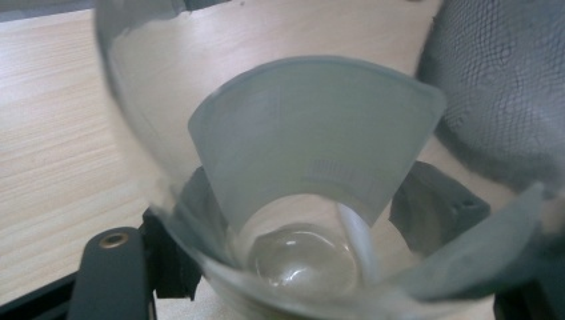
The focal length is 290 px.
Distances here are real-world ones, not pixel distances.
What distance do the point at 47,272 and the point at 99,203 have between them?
0.124ft

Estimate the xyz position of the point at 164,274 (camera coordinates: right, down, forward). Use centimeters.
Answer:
(-2.8, 2.7, 6.9)

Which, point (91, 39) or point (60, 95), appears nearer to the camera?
point (60, 95)

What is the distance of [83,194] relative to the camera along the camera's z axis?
15.8cm

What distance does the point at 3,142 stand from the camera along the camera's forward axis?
6.91 inches

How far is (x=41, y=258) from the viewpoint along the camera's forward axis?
0.136 m

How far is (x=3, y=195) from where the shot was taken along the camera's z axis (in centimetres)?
15.4

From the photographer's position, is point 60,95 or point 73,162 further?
point 60,95

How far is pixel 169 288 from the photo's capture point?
0.226 feet

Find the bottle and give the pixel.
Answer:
(313, 146)

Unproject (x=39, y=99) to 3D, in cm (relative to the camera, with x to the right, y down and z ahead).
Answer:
(-17.0, -4.2, 20.0)

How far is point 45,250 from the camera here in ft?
0.453

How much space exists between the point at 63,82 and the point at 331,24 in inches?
9.60

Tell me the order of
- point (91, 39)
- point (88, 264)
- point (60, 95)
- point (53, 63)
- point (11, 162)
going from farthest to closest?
point (91, 39) → point (53, 63) → point (60, 95) → point (11, 162) → point (88, 264)

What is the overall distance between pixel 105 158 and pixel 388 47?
0.256 meters

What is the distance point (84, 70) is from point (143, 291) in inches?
9.28

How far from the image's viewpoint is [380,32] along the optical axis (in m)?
0.294

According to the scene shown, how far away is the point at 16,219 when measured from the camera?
0.146 metres
